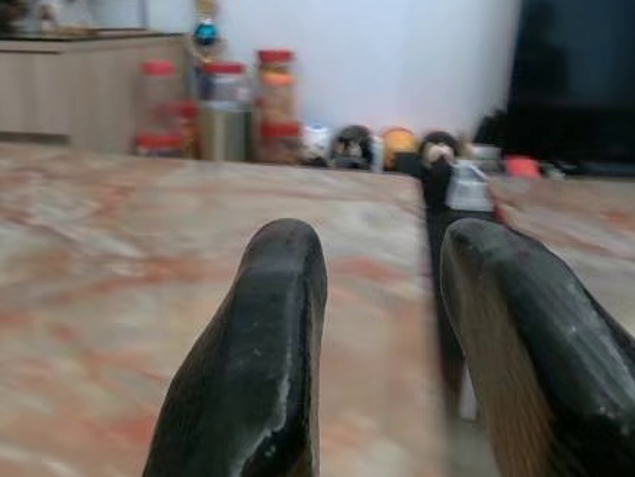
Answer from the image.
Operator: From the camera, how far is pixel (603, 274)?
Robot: 53.8 centimeters.
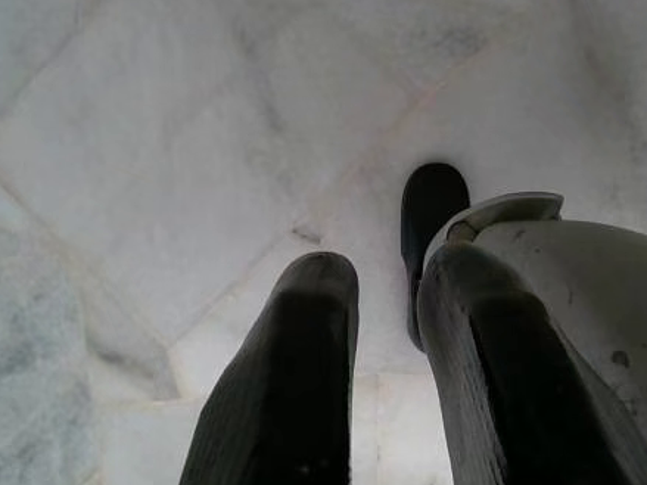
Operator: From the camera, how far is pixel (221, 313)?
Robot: 67.5 centimeters.
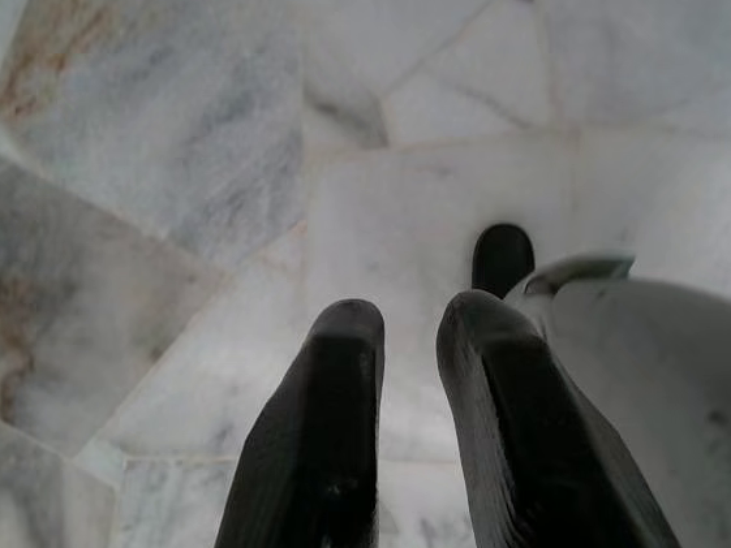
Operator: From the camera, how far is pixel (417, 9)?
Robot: 63.2 centimeters.
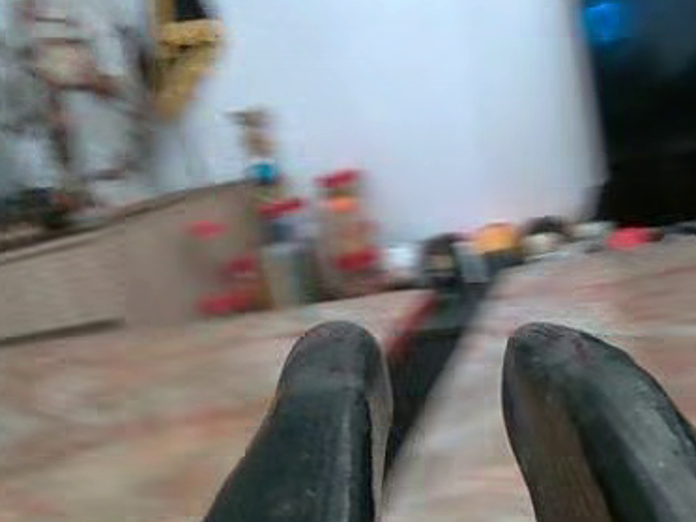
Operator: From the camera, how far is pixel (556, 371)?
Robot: 8.3 centimeters.
